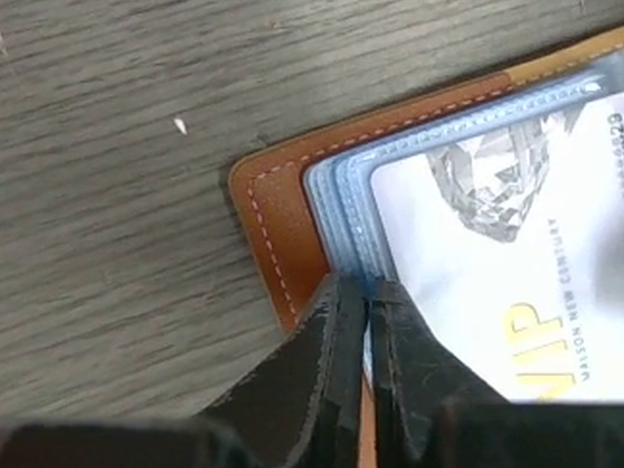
the surface at (260,309) depth value: 15.3 cm
spatial distance the surface at (232,153) to the surface at (586,270): 7.4 cm
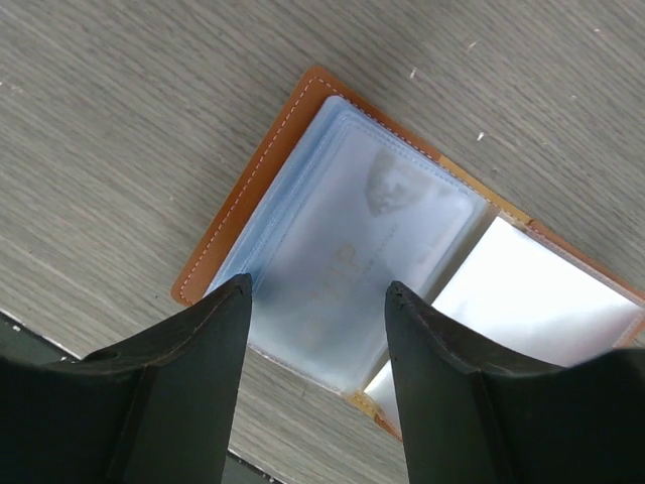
the surface at (271,459) depth value: 17.9 cm
spatial distance the surface at (541,220) to the surface at (443,445): 11.2 cm
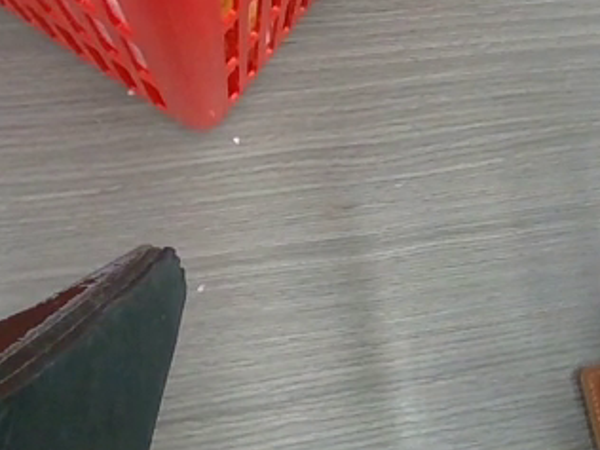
the surface at (297,407) depth value: 33.8 cm
spatial distance the surface at (80,101) to the surface at (97,310): 27.2 cm
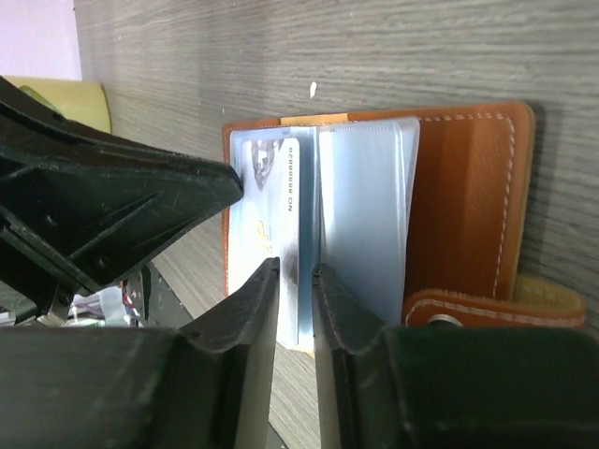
the surface at (234,411) depth value: 6.1 cm
spatial distance the surface at (259,49) to the surface at (415,220): 11.4 cm
